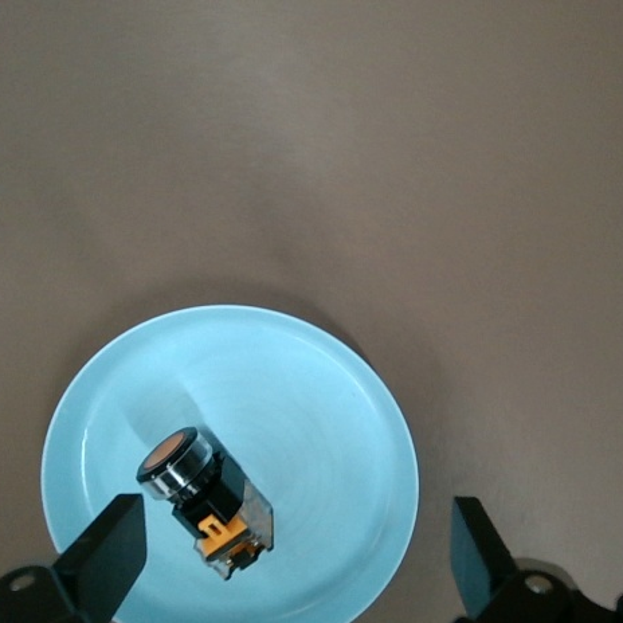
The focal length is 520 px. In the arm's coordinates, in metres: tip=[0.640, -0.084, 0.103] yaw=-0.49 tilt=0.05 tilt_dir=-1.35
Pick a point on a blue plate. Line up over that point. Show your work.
Blue plate: at (301, 410)
Going straight down, the gripper lands at: (303, 424)
Offset right in the picture: about -0.002 m
Offset up in the picture: about 0.007 m
Picture right, in the arm's axes = (cos(yaw), sin(yaw)) = (cos(-0.49), sin(-0.49)) = (0.882, -0.471)
Picture up, in the arm's axes = (-sin(yaw), cos(yaw)) = (0.471, 0.882)
Move = offset right * picture right + offset up * picture up = -0.002 * (0.882, -0.471) + 0.007 * (0.471, 0.882) = (0.002, 0.007) m
Target = tip + move = (0.640, -0.084) + (0.002, 0.007) = (0.642, -0.077) m
Distance to move = sqrt(0.002^2 + 0.007^2) = 0.007 m
Lined up to begin with (within 0.02 m)? 0.007 < 0.02, so yes
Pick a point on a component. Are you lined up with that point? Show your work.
Component: at (187, 470)
Going straight down, the gripper lands at: (303, 424)
Offset right in the picture: about -0.053 m
Offset up in the picture: about -0.010 m
Picture right, in the arm's axes = (cos(yaw), sin(yaw)) = (cos(-0.49), sin(-0.49)) = (0.882, -0.471)
Picture up, in the arm's axes = (-sin(yaw), cos(yaw)) = (0.471, 0.882)
Move = offset right * picture right + offset up * picture up = -0.053 * (0.882, -0.471) + (-0.010) * (0.471, 0.882) = (-0.051, 0.016) m
Target = tip + move = (0.640, -0.084) + (-0.051, 0.016) = (0.589, -0.068) m
Distance to move = sqrt((-0.051)^2 + 0.016^2) = 0.053 m
Lined up (within 0.02 m)? 0.053 >= 0.02, so no
